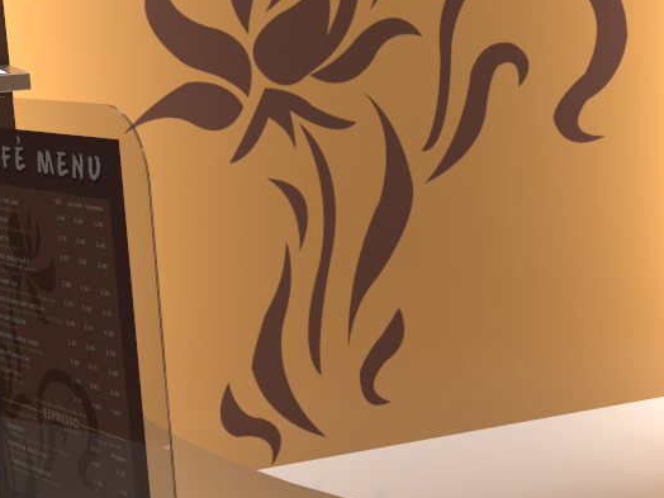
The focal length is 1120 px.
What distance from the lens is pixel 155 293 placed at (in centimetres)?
80

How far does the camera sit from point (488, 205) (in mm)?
3727

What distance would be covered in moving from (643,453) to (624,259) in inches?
26.7

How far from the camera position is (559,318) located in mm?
3886

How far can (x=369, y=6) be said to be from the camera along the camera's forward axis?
11.4ft

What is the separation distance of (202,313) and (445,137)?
3.12 feet

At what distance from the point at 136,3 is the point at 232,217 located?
71cm

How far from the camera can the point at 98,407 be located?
0.88m

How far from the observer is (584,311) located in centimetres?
390

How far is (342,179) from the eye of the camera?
3.59m

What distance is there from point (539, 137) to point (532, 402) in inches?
36.9

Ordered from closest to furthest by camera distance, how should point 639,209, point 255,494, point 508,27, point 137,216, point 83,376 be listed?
1. point 137,216
2. point 83,376
3. point 255,494
4. point 508,27
5. point 639,209

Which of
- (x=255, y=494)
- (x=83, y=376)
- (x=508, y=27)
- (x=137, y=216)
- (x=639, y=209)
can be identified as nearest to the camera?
(x=137, y=216)

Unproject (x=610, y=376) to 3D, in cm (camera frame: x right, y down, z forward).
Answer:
(99, 46, 399)

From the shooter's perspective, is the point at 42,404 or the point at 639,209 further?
the point at 639,209

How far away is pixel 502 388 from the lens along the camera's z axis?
3895 millimetres

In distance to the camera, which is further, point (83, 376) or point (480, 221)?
point (480, 221)

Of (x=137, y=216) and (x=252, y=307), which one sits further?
(x=252, y=307)

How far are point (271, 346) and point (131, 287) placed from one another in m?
2.86

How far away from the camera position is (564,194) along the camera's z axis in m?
3.78

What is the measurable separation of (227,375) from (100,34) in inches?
44.4

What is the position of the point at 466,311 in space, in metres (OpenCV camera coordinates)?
(0.46, 0.21, 3.80)

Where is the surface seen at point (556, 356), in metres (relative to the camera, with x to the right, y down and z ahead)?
(0.79, 0.38, 3.92)
